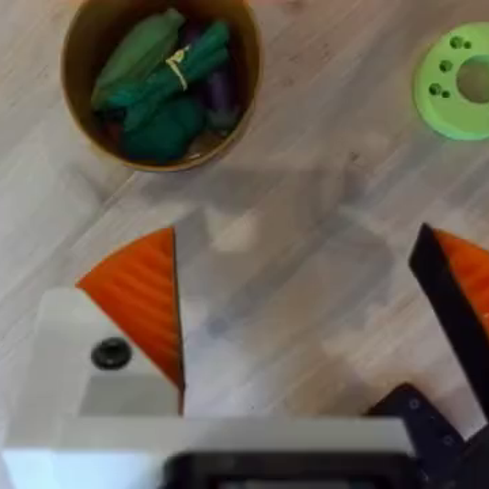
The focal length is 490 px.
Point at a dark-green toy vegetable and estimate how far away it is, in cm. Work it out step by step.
Position in the image: (146, 46)
Endpoints: (119, 43), (150, 74)
Apparent span = √((150 − 119)² + (74 − 43)²) = 44 px
Physical span ≈ 3.1 cm
Distance = focal length × physical span ÷ apparent span = 490 × 3.1 ÷ 44 = 34.5 cm
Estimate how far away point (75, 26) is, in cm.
33.7
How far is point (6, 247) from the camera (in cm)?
44.4
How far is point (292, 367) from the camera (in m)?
0.42
